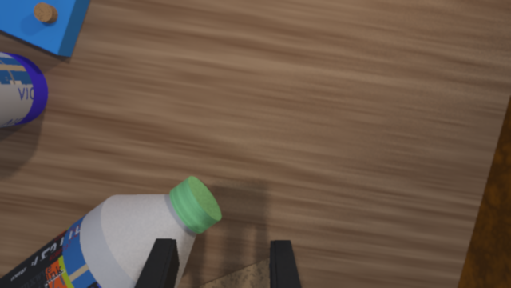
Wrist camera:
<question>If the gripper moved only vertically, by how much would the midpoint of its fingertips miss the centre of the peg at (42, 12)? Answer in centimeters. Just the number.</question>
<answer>14.3</answer>
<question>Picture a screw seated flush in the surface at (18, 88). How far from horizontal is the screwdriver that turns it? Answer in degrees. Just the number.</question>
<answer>0</answer>
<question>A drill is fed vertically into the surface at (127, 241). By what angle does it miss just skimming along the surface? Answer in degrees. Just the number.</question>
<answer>50</answer>
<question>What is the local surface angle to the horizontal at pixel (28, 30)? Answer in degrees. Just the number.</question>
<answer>0</answer>
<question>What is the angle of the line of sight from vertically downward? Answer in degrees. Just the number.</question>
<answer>10</answer>
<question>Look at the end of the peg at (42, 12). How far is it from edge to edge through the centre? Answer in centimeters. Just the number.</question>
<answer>1.0</answer>
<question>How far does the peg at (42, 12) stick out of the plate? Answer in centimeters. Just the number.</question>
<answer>0.6</answer>
